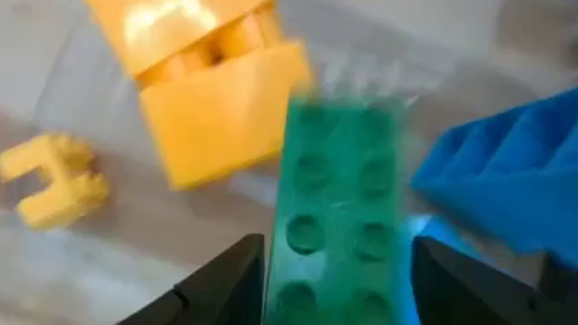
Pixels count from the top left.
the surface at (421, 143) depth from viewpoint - 0.211 metres.
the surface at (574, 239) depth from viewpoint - 0.136 metres.
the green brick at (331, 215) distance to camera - 0.097 metres.
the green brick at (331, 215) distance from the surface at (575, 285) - 0.137 metres.
